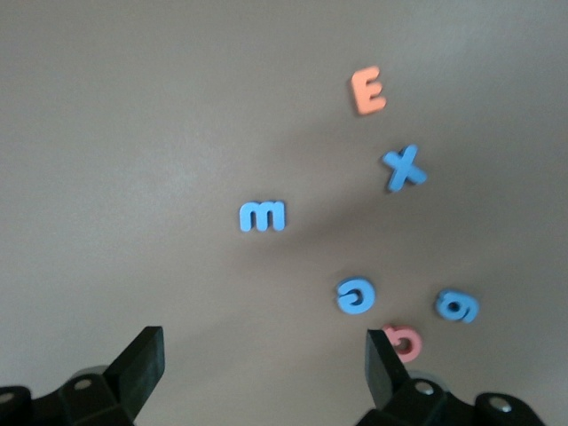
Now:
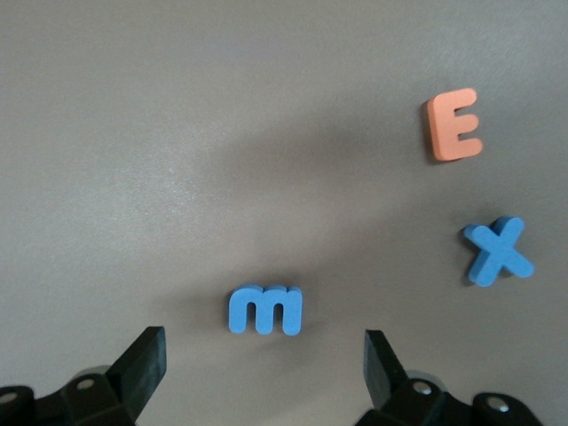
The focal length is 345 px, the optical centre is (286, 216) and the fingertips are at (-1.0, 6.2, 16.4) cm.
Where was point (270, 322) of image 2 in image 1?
[265, 223]
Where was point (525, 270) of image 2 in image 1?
[421, 178]
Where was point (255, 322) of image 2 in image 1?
[256, 225]
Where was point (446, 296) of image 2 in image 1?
[375, 201]
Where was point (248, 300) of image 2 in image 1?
[250, 210]
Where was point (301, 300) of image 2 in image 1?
[283, 208]
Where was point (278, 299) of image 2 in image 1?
[269, 208]
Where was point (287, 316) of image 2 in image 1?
[276, 219]
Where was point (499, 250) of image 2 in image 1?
[403, 167]
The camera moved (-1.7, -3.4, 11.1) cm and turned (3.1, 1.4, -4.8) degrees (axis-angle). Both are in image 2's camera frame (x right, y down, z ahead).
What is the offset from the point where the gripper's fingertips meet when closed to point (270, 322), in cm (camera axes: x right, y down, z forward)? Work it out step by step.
In image 1: (265, 223)
Lens distortion: small
Corrected for the turn = (265, 223) rotated by (-3.1, -1.4, 4.8) degrees = (255, 240)
Shift in y = 240 − 322 = -82 px
Pixels from centre = 240 − 216 = 24 px
Depth = (focal length × move down − pixels from centre × move ahead) ÷ shift = (345 × (-3.4) − 24 × 11.1) ÷ (-82) = (-1173 − 266.4) ÷ (-82) = -1439.4 ÷ (-82) = 17.6 cm
Right of the camera = (x − centre x) × depth ÷ focal length = (270 − 286) × 17.6 ÷ 345 = -0.8 cm
Down from the camera = (y − centre y) × depth ÷ focal length = (322 − 216) × 17.6 ÷ 345 = 5.4 cm
From the fingertips = (right, down, depth) − fingertips = (-0.8, 5.4, 17.6) − (-1.0, 6.2, 16.4) = (0.2, -0.8, 1.2) cm
Between the fingers? maybe
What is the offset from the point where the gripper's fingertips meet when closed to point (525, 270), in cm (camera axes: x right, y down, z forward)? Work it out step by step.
In image 1: (421, 178)
Lens distortion: small
Corrected for the turn = (421, 178) rotated by (-3.1, -1.4, 4.8) degrees = (413, 208)
Shift in x = 413 − 525 = -112 px
Pixels from centre = 413 − 286 = 127 px
Depth = (focal length × move right − pixels from centre × move ahead) ÷ shift = (345 × (-1.7) − 127 × 11.1) ÷ (-112) = (-586.5 − 1409.7) ÷ (-112) = -1996.2 ÷ (-112) = 17.8 cm
Right of the camera ≈ 12.5 cm
Down from the camera ≈ 2.8 cm
From the fingertips = (right, down, depth) − fingertips = (12.5, 2.8, 17.8) − (-1.0, 6.2, 16.4) = (13.5, -3.4, 1.4) cm
Between the fingers? no
